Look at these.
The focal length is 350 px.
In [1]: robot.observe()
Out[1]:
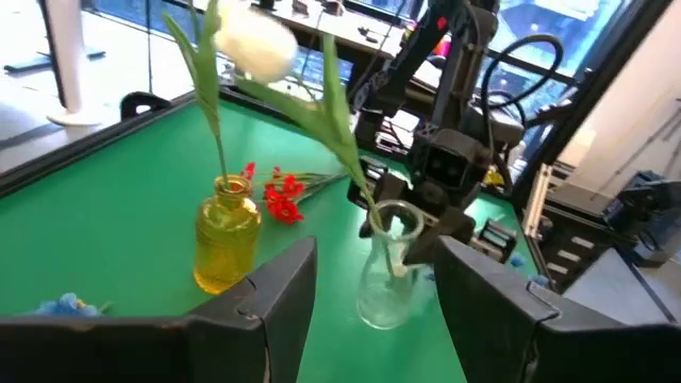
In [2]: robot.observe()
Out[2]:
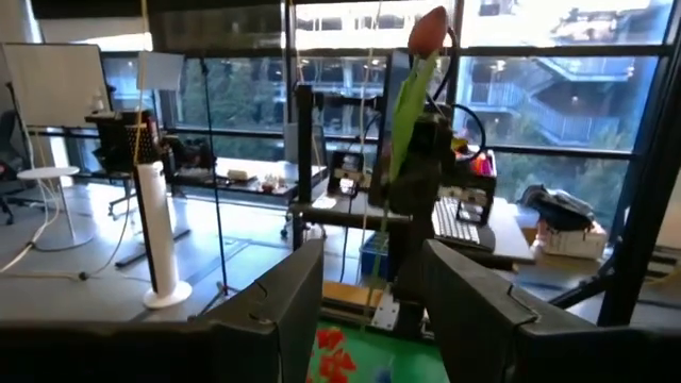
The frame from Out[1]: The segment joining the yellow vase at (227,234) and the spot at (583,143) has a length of 342 cm.
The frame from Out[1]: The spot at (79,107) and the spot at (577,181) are 410 cm apart.
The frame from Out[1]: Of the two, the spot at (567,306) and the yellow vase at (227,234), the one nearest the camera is the spot at (567,306).
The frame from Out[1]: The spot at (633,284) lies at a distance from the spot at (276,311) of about 298 cm.
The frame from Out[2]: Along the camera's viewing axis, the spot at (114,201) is 401 cm out.
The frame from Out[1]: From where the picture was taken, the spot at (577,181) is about 327 cm away.
